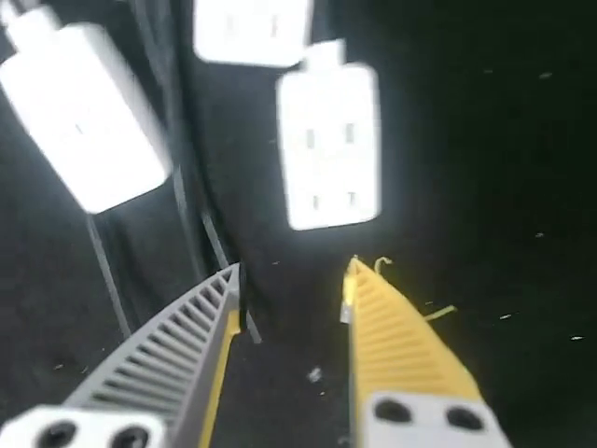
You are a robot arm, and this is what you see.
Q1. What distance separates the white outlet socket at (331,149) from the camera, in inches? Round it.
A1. 6

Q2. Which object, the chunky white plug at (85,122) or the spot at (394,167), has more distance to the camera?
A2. spot at (394,167)

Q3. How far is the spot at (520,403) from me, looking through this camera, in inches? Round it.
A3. 8

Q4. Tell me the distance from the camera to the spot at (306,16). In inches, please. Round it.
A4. 5

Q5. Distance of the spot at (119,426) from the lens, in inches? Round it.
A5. 3

